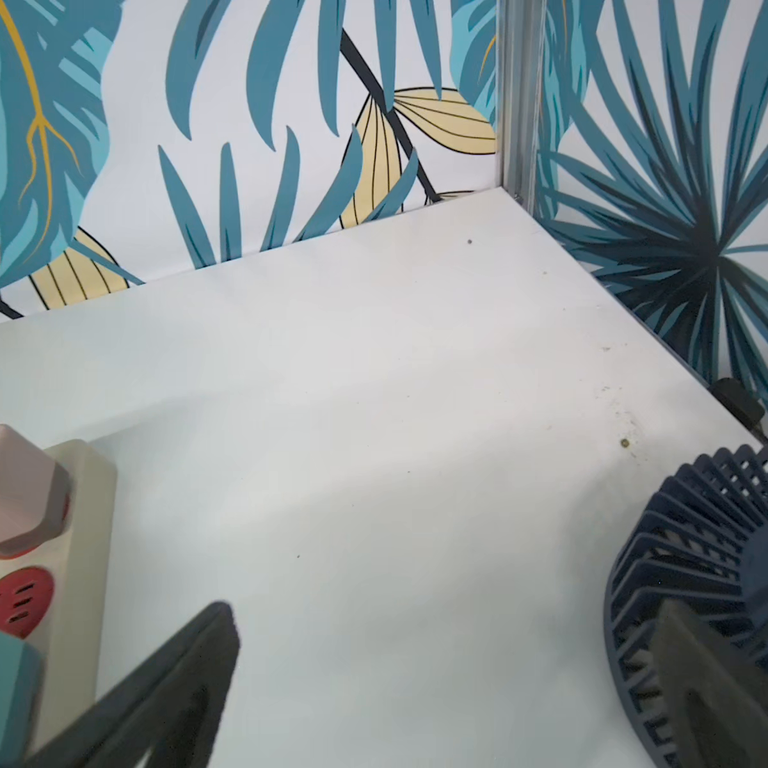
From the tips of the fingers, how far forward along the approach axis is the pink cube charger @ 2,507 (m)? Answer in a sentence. For the fingertips to be even with the pink cube charger @ 2,507, the arm must advance 0.087 m.
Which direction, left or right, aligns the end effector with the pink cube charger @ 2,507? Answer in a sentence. Relative to my fingers, the pink cube charger @ 2,507 is on my left.
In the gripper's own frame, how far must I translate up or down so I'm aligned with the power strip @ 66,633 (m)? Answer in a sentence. In the end effector's frame, the vertical correction needed to align with the power strip @ 66,633 is 0.099 m down.
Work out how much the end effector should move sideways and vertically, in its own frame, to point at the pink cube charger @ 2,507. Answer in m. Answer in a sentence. The alignment correction needed for the pink cube charger @ 2,507 in the tool frame is 0.202 m left and 0.050 m down.
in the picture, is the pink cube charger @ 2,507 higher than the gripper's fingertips Yes.
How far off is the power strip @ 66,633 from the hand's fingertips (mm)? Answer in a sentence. The separation between the fingertips and the power strip @ 66,633 measures 210 mm.
